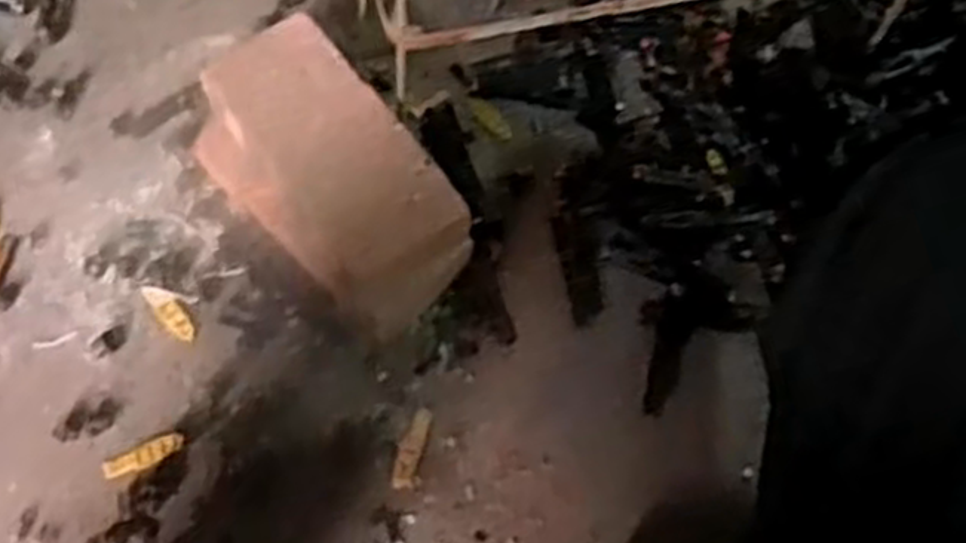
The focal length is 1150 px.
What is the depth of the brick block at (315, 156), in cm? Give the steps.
Opposite edges: (220, 53), (437, 299)
Real size ~ 25.7 cm
Apparent size = sqrt((437 - 220)**2 + (299 - 53)**2) = 328 px
Depth = focal length * real size / apparent size = 1150 * 25.7 / 328 = 90.1 cm
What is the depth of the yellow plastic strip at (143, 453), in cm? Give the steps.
Opposite edges: (103, 477), (185, 437)
Real size ~ 6.8 cm
Apparent size = sqrt((185 - 103)**2 + (477 - 437)**2) = 91 px
Depth = focal length * real size / apparent size = 1150 * 6.8 / 91 = 85.9 cm
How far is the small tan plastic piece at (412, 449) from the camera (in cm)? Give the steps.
Opposite edges: (422, 407), (400, 490)
Real size ~ 6.3 cm
Apparent size = sqrt((422 - 400)**2 + (490 - 407)**2) = 86 px
Depth = focal length * real size / apparent size = 1150 * 6.3 / 86 = 84.2 cm
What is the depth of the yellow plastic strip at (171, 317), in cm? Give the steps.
Opposite edges: (153, 286), (188, 343)
Real size ~ 5.3 cm
Apparent size = sqrt((188 - 153)**2 + (343 - 286)**2) = 67 px
Depth = focal length * real size / apparent size = 1150 * 5.3 / 67 = 91.0 cm
